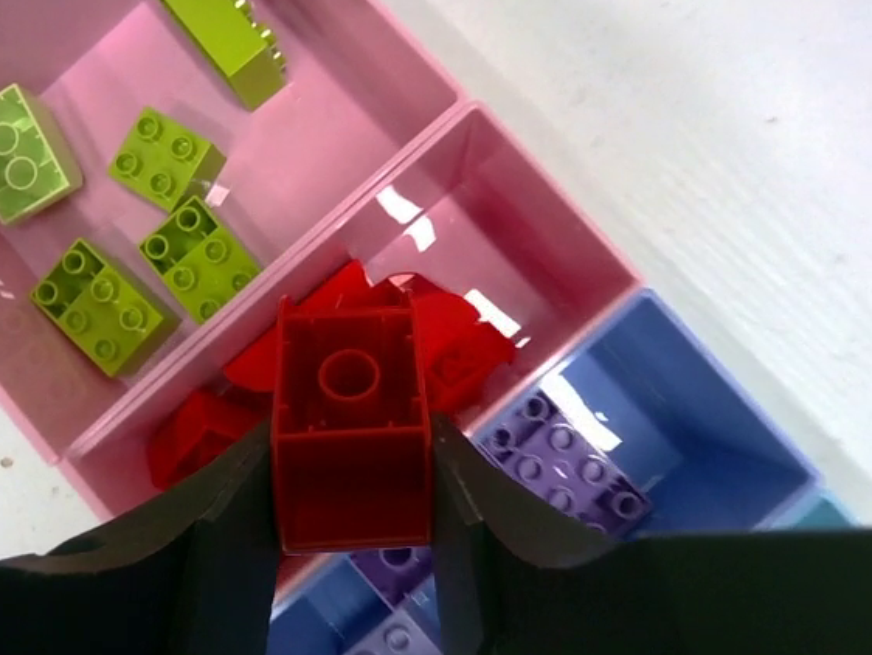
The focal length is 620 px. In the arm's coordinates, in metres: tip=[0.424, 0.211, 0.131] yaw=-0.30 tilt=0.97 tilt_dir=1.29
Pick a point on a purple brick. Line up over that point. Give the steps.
Purple brick: at (394, 571)
Where the gripper would land: (357, 426)
Offset right in the picture ≈ 0.007 m
Offset up in the picture ≈ -0.055 m
Picture right, in the arm's axes = (cos(yaw), sin(yaw)) = (cos(-0.30), sin(-0.30)) = (0.955, -0.296)
Picture up, in the arm's axes = (-sin(yaw), cos(yaw)) = (0.296, 0.955)
Move = offset right × picture right + offset up × picture up = 0.007 × (0.955, -0.296) + (-0.055) × (0.296, 0.955) = (-0.010, -0.055) m
Goal = tip + move = (0.424, 0.211) + (-0.010, -0.055) = (0.414, 0.156) m
Length of the move = √((-0.010)² + (-0.055)²) = 0.056 m
Already lined up (within 0.02 m)? 0.056 ≥ 0.02, so no
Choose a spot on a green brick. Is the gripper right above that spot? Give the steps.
Green brick: at (19, 152)
Where the gripper would land: (357, 426)
Offset right in the picture ≈ -0.136 m
Offset up in the picture ≈ 0.105 m
Picture right, in the arm's axes = (cos(yaw), sin(yaw)) = (cos(-0.30), sin(-0.30)) = (0.955, -0.296)
Picture up, in the arm's axes = (-sin(yaw), cos(yaw)) = (0.296, 0.955)
Move = offset right × picture right + offset up × picture up = -0.136 × (0.955, -0.296) + 0.105 × (0.296, 0.955) = (-0.099, 0.141) m
Goal = tip + move = (0.424, 0.211) + (-0.099, 0.141) = (0.325, 0.352) m
Length of the move = √((-0.099)² + 0.141²) = 0.172 m
Lined up (within 0.02 m)? 0.172 ≥ 0.02, so no
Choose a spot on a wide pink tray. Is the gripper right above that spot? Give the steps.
Wide pink tray: at (56, 33)
Where the gripper would land: (357, 426)
Offset right in the picture ≈ -0.123 m
Offset up in the picture ≈ 0.155 m
Picture right, in the arm's axes = (cos(yaw), sin(yaw)) = (cos(-0.30), sin(-0.30)) = (0.955, -0.296)
Picture up, in the arm's axes = (-sin(yaw), cos(yaw)) = (0.296, 0.955)
Move = offset right × picture right + offset up × picture up = -0.123 × (0.955, -0.296) + 0.155 × (0.296, 0.955) = (-0.072, 0.184) m
Goal = tip + move = (0.424, 0.211) + (-0.072, 0.184) = (0.352, 0.395) m
Length of the move = √((-0.072)² + 0.184²) = 0.198 m
Lined up (within 0.02 m)? 0.198 ≥ 0.02, so no
